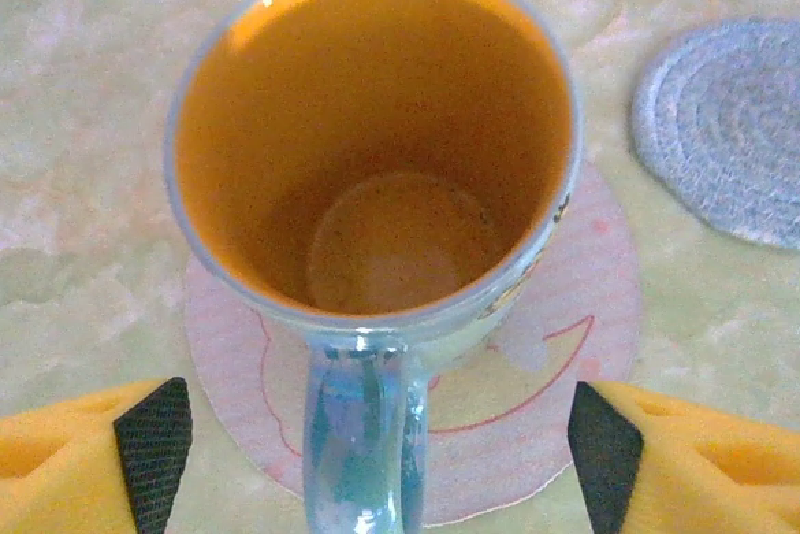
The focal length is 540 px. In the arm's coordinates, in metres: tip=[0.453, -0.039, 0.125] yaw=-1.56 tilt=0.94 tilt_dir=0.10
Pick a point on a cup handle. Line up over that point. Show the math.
Cup handle: pixel (364, 455)
Spot straight below the gripper: (379, 374)
Offset right in the picture ≈ -0.003 m
Offset up in the picture ≈ -0.014 m
Picture right, in the arm's axes = (cos(yaw), sin(yaw)) = (cos(-1.56), sin(-1.56)) = (0.011, -1.000)
Picture up, in the arm's axes = (-sin(yaw), cos(yaw)) = (1.000, 0.011)
Move = offset right × picture right + offset up × picture up = -0.003 × (0.011, -1.000) + (-0.014) × (1.000, 0.011) = (-0.014, 0.003) m
Target = tip + move = (0.453, -0.039) + (-0.014, 0.003) = (0.439, -0.036) m
Length of the move = √((-0.014)² + 0.003²) = 0.014 m
Lined up before the move (within 0.02 m)? 0.014 < 0.02, so yes
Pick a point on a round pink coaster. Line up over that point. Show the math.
Round pink coaster: pixel (498, 410)
Spot straight below the gripper: (379, 374)
Offset right in the picture ≈ 0.029 m
Offset up in the picture ≈ 0.000 m
Picture right, in the arm's axes = (cos(yaw), sin(yaw)) = (cos(-1.56), sin(-1.56)) = (0.011, -1.000)
Picture up, in the arm's axes = (-sin(yaw), cos(yaw)) = (1.000, 0.011)
Move = offset right × picture right + offset up × picture up = 0.029 × (0.011, -1.000) + 0.000 × (1.000, 0.011) = (0.000, -0.029) m
Target = tip + move = (0.453, -0.039) + (0.000, -0.029) = (0.453, -0.068) m
Length of the move = √(0.000² + (-0.029)²) = 0.029 m
Lined up before the move (within 0.02 m)? 0.029 ≥ 0.02, so no
